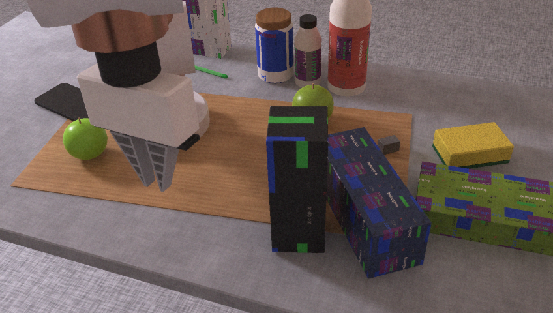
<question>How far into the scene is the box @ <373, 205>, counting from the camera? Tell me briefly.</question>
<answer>In this image, the depth of the box @ <373, 205> is roughly 685 mm.</answer>
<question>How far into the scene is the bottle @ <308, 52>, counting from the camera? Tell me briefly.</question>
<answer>In this image, the depth of the bottle @ <308, 52> is roughly 991 mm.</answer>
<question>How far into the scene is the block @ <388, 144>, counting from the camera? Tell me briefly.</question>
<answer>In this image, the depth of the block @ <388, 144> is roughly 869 mm.</answer>
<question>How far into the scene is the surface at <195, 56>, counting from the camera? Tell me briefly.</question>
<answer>In this image, the depth of the surface at <195, 56> is roughly 1142 mm.</answer>
